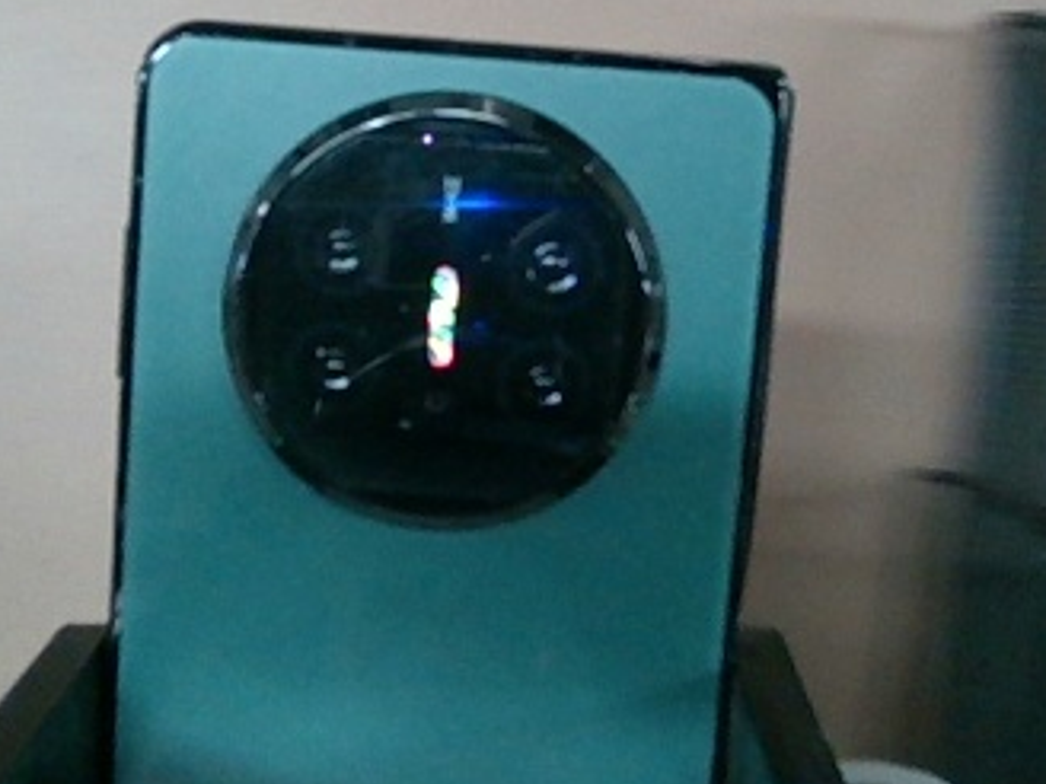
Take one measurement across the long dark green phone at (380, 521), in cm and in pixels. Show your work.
Real span ≈ 7.0 cm
Endpoints: (122, 502), (746, 549)
Span in pixels = √((746 − 122)² + (549 − 502)²) = 626 px
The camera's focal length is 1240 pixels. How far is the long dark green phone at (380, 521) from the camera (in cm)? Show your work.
Distance = focal length × real span / span in pixels = 1240 × 7.0 / 626 = 13.9 cm
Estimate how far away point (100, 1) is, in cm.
33.3
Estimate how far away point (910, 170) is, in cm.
34.6
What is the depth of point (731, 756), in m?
0.136
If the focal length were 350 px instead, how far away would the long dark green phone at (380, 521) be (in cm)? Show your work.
Distance = focal length × real span / span in pixels = 350 × 7.0 / 626 = 3.9 cm
